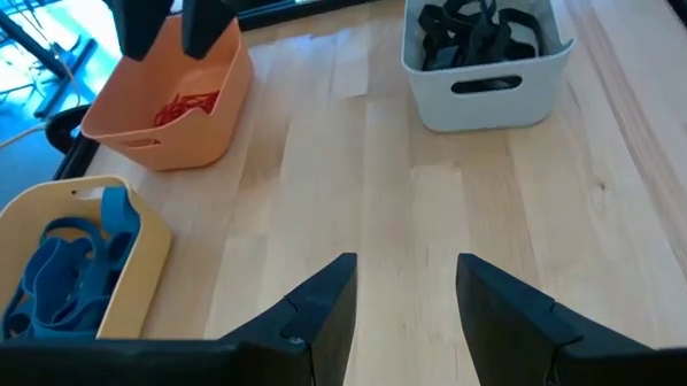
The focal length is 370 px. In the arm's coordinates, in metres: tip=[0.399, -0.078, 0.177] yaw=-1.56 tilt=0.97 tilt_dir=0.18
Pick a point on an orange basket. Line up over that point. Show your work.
Orange basket: at (185, 144)
Spot straight below the gripper: (447, 383)
Error right in the picture ~ -0.244 m
Error up in the picture ~ 0.232 m
Picture right, in the arm's axes = (cos(yaw), sin(yaw)) = (cos(-1.56), sin(-1.56)) = (0.011, -1.000)
Picture up, in the arm's axes = (-sin(yaw), cos(yaw)) = (1.000, 0.011)
Move = error right * picture right + error up * picture up = -0.244 * (0.011, -1.000) + 0.232 * (1.000, 0.011) = (0.229, 0.247) m
New position = tip + move = (0.399, -0.078) + (0.229, 0.247) = (0.628, 0.169) m
Distance to move = sqrt(0.229**2 + 0.247**2) = 0.337 m
Already lined up (within 0.02 m)? 0.337 >= 0.02, so no
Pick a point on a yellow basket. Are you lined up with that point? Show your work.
Yellow basket: at (49, 201)
Spot straight below the gripper: (447, 383)
Error right in the picture ~ -0.367 m
Error up in the picture ~ 0.167 m
Picture right, in the arm's axes = (cos(yaw), sin(yaw)) = (cos(-1.56), sin(-1.56)) = (0.011, -1.000)
Picture up, in the arm's axes = (-sin(yaw), cos(yaw)) = (1.000, 0.011)
Move = error right * picture right + error up * picture up = -0.367 * (0.011, -1.000) + 0.167 * (1.000, 0.011) = (0.163, 0.369) m
New position = tip + move = (0.399, -0.078) + (0.163, 0.369) = (0.562, 0.291) m
Distance to move = sqrt(0.163**2 + 0.369**2) = 0.403 m
Lined up (within 0.02 m)? 0.403 >= 0.02, so no
